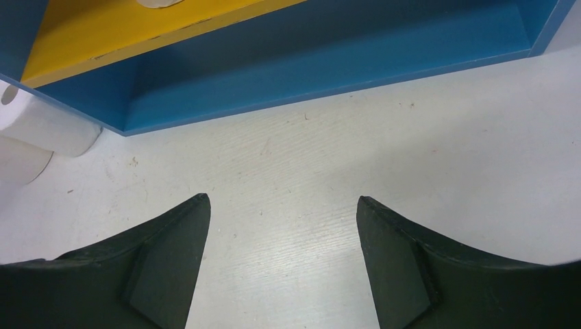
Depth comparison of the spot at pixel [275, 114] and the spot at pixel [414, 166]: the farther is the spot at pixel [275, 114].
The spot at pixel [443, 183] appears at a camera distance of 26.4 centimetres.
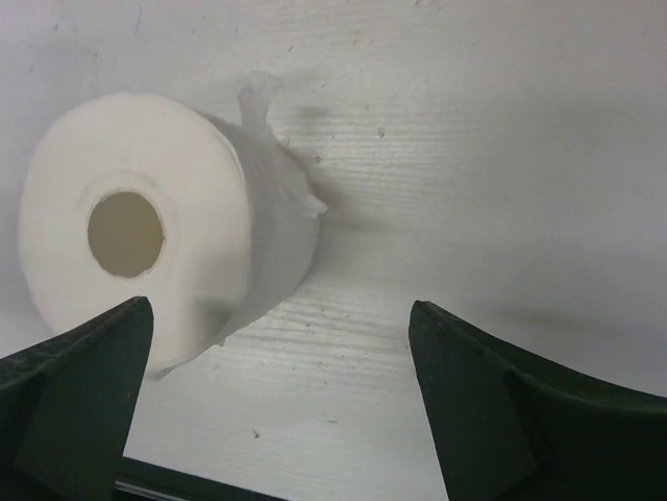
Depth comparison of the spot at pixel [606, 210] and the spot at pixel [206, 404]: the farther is the spot at pixel [206, 404].
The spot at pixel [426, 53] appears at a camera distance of 24.0 centimetres.
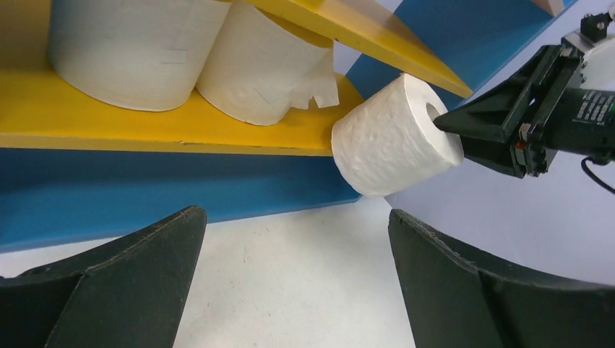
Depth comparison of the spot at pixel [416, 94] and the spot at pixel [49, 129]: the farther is the spot at pixel [416, 94].
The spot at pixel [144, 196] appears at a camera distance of 35.4 centimetres.
